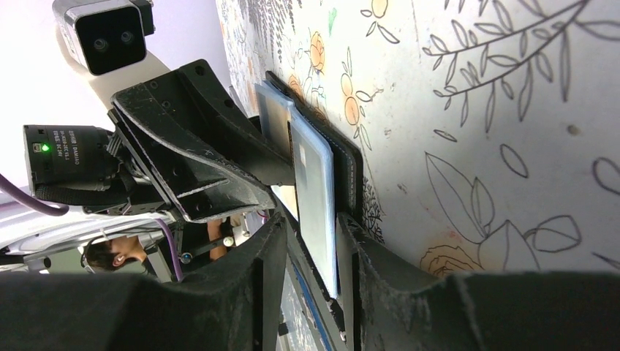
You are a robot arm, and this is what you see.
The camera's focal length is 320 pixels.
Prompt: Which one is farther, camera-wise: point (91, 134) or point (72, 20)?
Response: point (91, 134)

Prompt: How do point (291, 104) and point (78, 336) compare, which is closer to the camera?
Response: point (78, 336)

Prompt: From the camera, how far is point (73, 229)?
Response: 42.5 cm

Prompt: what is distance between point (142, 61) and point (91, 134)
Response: 7.9 cm

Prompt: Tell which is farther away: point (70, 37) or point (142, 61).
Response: point (142, 61)

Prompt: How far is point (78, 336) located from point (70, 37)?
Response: 23.8 cm

